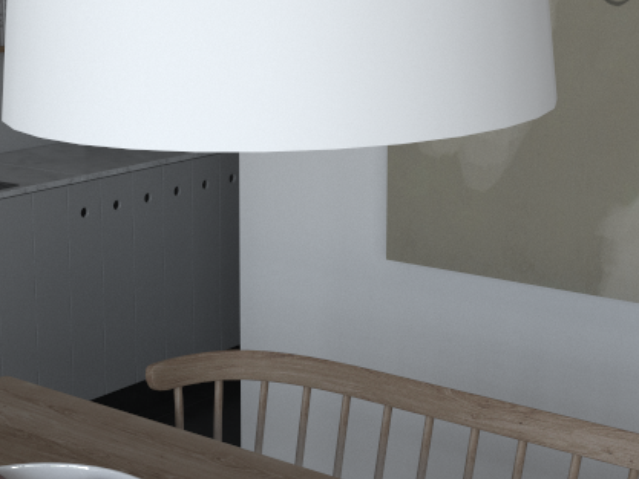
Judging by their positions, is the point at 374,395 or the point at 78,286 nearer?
the point at 374,395

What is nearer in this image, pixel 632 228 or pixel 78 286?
pixel 632 228

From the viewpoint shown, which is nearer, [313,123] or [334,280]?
[313,123]

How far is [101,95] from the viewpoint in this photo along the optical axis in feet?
3.07

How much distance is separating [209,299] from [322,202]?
182cm

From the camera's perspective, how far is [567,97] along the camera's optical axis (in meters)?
2.75

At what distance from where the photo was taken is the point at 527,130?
2.82m

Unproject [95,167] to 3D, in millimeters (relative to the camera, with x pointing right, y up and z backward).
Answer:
(-750, 241, -4498)

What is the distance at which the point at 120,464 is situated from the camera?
202 centimetres

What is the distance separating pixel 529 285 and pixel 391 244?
0.31 meters

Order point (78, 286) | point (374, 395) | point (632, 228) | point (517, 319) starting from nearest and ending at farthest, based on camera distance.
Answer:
point (374, 395), point (632, 228), point (517, 319), point (78, 286)

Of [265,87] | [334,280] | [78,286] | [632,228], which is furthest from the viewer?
[78,286]

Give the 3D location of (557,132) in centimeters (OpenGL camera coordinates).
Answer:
(47, 22, -278)

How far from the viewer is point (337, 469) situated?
2.29m

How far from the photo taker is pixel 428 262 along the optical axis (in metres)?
3.02

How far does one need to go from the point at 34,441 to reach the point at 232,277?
2.98 metres

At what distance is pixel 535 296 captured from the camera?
2.95 metres

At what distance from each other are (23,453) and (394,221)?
4.03ft

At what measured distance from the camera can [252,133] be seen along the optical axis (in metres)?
0.91

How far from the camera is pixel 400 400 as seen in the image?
2241 mm

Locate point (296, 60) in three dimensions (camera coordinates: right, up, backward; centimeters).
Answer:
(-2, 12, -90)

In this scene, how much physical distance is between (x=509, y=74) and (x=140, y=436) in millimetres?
1293

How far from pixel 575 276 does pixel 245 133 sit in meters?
2.00
